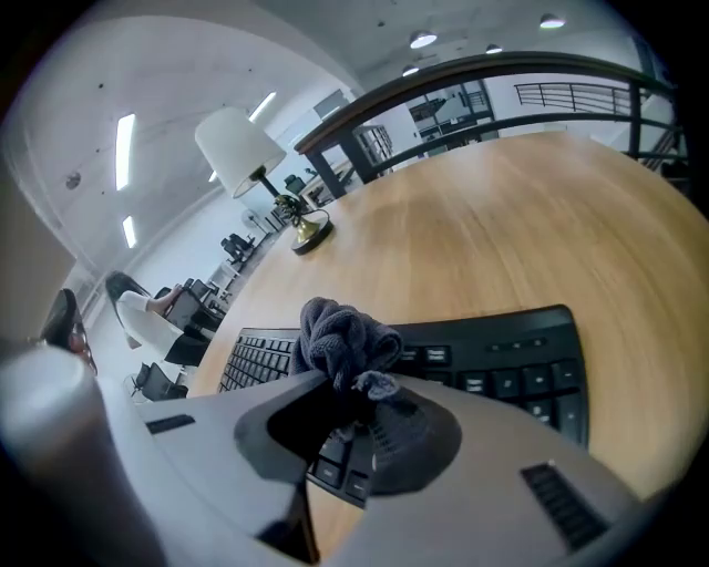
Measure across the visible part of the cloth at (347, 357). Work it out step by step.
Physical size ~ 4.4 cm
Endpoints: (340, 393), (357, 311)
Size in pixels = sqrt((357 - 340)**2 + (393 - 311)**2) = 84 px
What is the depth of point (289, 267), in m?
0.40
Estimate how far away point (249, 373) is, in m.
0.19
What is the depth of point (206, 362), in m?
0.36
